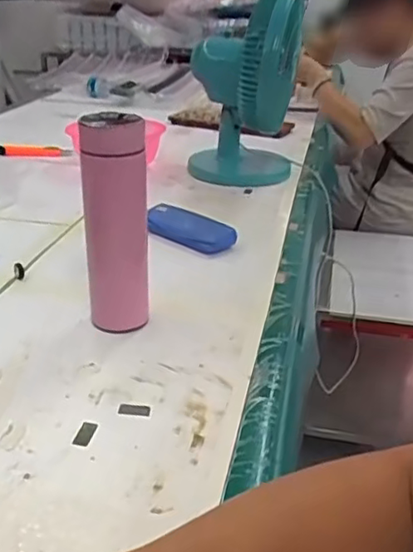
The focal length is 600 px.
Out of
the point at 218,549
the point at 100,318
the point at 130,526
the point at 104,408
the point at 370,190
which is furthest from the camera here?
the point at 370,190

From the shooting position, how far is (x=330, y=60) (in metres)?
2.164

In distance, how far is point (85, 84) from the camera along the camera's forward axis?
6.134 feet

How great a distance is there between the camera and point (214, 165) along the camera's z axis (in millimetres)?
1145

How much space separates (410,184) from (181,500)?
158.4 cm

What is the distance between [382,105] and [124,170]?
1236 millimetres

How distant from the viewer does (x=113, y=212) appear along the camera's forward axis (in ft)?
1.955

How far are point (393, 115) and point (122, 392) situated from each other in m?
1.351

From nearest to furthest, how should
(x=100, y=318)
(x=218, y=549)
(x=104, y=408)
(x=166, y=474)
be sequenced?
(x=218, y=549), (x=166, y=474), (x=104, y=408), (x=100, y=318)

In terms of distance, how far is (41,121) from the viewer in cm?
153.5

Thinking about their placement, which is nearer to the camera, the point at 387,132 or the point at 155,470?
the point at 155,470

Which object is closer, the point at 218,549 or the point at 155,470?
the point at 218,549

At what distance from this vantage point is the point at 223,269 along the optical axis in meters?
0.786

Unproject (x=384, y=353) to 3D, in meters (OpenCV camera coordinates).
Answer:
(0.497, 0.218, 1.705)

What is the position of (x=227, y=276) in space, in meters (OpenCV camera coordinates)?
(0.026, 0.001, 0.771)

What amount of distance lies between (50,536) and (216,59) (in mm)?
913

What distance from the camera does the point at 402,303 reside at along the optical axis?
4.424ft

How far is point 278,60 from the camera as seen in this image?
3.407 ft

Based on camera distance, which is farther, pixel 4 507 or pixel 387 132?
pixel 387 132

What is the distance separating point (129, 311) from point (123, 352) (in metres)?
0.059

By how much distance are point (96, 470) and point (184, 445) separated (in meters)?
0.076

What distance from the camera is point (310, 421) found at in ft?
4.748

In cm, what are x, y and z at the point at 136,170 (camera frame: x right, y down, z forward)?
(-6.6, -9.9, 57.4)
